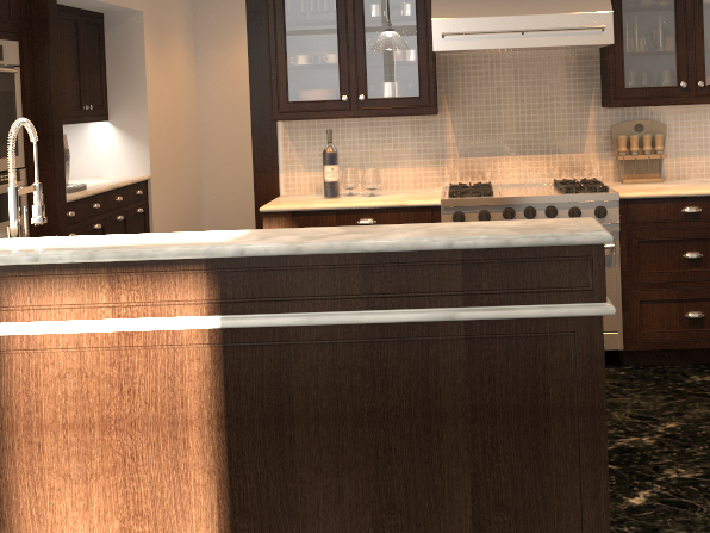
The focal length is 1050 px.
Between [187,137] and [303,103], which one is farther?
[187,137]

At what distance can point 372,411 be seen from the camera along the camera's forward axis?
2.83 meters

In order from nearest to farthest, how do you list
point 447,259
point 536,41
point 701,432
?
point 447,259
point 701,432
point 536,41

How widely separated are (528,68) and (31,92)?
2852 mm

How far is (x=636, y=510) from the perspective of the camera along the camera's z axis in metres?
3.72

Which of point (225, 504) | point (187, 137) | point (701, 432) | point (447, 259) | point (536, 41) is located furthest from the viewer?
point (187, 137)

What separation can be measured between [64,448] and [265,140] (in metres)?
3.36

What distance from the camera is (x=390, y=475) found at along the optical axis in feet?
9.36

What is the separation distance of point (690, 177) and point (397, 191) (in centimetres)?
167

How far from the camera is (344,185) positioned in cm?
579

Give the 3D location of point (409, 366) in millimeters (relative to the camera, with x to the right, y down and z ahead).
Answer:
(143, 256, 2799)

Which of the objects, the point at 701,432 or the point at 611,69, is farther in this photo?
the point at 611,69

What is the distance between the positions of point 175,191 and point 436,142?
352 cm

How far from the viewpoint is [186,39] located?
30.3ft

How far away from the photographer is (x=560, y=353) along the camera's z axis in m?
2.75

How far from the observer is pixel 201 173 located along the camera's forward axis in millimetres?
9746

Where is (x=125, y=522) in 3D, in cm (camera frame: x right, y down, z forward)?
(-60, 66, 295)

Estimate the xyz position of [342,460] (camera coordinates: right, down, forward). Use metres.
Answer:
(-0.03, 0.50, 2.86)

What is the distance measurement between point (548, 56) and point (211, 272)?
356cm

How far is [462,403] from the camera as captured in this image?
9.19ft

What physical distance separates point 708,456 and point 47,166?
3.99 meters

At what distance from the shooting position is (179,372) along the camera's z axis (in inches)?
113

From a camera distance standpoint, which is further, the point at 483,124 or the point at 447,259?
the point at 483,124
